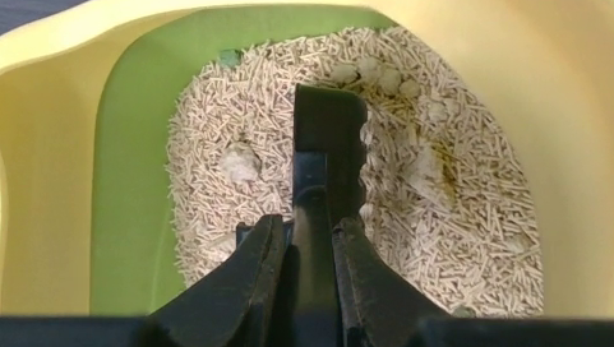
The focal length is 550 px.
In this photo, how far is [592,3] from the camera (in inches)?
5.33

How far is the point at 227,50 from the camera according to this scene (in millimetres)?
293

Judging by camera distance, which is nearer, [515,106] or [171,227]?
[515,106]

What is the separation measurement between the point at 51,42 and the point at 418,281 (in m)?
0.180

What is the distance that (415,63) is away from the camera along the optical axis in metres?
0.240

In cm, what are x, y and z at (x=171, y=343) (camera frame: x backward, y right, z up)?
(-4.1, -1.0, -1.2)

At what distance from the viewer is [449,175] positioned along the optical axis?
0.770 feet

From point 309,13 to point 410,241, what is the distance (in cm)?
11.2

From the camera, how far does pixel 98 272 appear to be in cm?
30.0

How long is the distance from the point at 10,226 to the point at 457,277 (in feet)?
0.631

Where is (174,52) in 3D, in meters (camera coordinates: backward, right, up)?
(-0.288, -0.069, 0.063)

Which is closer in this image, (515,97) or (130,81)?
(515,97)

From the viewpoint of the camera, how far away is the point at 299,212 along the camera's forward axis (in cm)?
16.4

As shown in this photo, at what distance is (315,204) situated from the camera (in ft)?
0.553

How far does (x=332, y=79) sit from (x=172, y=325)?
0.670 feet

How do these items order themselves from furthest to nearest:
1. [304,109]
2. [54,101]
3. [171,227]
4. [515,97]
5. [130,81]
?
1. [171,227]
2. [130,81]
3. [54,101]
4. [304,109]
5. [515,97]

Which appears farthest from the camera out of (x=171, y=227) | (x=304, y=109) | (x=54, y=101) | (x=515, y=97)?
(x=171, y=227)

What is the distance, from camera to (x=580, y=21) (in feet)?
0.386

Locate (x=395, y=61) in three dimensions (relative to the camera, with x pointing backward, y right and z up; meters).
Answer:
(-0.246, 0.040, 0.050)

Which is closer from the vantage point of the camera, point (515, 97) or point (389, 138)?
point (515, 97)

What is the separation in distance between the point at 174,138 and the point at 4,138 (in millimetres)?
103

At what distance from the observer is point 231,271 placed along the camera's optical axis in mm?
103

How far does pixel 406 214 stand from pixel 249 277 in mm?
159
